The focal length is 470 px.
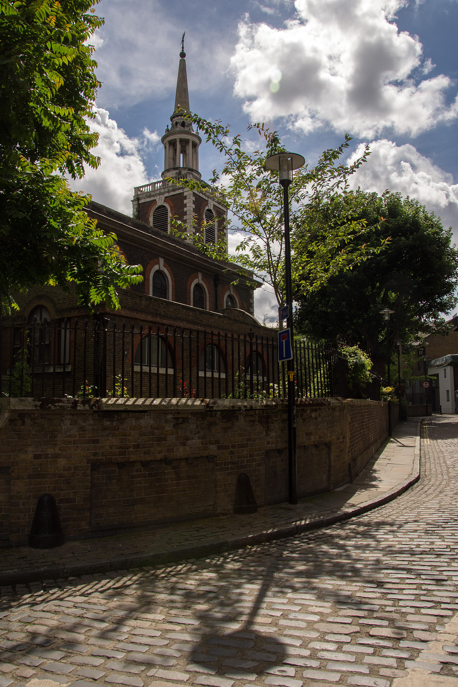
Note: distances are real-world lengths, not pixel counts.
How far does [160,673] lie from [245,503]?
14.7ft

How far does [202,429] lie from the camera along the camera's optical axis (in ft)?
22.8

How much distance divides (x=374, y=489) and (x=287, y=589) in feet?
19.4

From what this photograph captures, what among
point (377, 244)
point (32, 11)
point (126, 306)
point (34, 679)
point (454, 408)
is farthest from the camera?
point (454, 408)

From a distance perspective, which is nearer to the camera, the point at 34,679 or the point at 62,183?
the point at 34,679

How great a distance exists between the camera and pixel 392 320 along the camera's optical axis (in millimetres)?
30578

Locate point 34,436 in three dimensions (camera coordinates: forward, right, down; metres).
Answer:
(5.70, -2.34, 1.13)

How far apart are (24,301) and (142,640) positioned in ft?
55.4

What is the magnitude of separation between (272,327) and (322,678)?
80.8ft

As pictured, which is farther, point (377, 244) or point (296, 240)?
point (377, 244)

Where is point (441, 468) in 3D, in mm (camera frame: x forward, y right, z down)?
(13172, 5930, 3505)

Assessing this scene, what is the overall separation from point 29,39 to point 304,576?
21.7 ft

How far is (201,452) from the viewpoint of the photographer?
6902 millimetres

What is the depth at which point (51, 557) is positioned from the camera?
5.18m

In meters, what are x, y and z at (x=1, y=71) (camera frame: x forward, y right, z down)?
(4.91, -2.37, -2.84)

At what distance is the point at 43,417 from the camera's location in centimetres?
575

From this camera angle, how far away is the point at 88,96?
24.7 feet

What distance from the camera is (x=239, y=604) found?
394cm

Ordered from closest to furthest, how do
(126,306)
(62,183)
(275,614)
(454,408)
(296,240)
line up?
(275,614) < (62,183) < (296,240) < (126,306) < (454,408)

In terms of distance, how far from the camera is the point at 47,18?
563cm

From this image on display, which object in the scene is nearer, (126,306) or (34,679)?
(34,679)

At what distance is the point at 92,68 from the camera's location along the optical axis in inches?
294

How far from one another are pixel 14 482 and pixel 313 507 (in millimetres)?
4670
